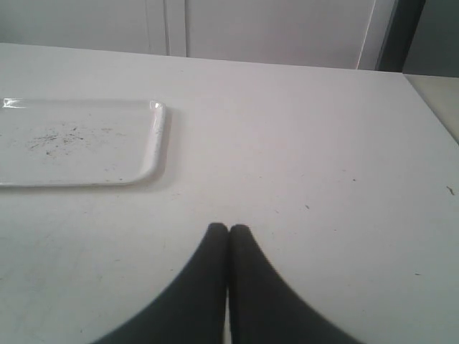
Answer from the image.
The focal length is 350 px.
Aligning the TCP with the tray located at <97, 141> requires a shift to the left.
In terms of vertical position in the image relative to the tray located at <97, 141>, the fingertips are further down.
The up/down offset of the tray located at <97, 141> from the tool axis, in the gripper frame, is 0.068 m down.
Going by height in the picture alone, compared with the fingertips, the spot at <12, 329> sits lower.
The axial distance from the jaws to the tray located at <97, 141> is 0.330 m.
